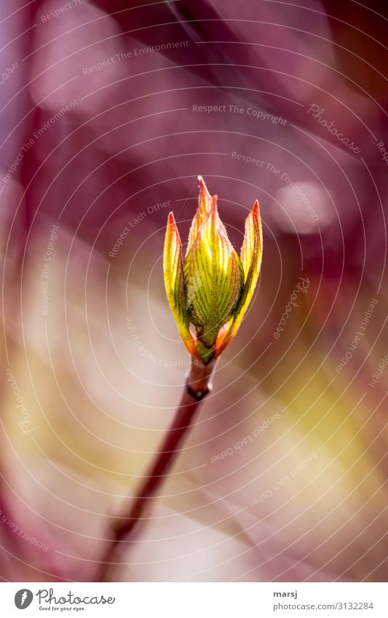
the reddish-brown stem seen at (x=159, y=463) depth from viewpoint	0.083 m
